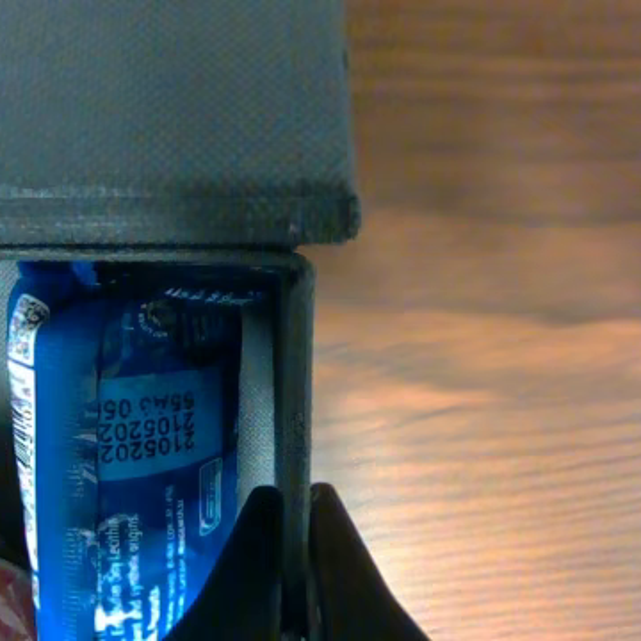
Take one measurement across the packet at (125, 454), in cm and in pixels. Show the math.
Real size ≈ 3.8 cm
Edge pixels: (15, 447), (237, 462)
Size in the image = √((237 - 15)² + (462 - 447)²) = 223 px
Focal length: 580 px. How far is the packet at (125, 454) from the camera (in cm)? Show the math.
Distance from the camera = focal length × real size / size in the image = 580 × 3.8 / 223 = 9.9 cm
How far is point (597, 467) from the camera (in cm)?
16.3
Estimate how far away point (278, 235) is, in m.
0.062
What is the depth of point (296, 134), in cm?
6.3
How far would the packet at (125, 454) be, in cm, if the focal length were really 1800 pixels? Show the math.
Distance from the camera = focal length × real size / size in the image = 1800 × 3.8 / 223 = 30.7 cm
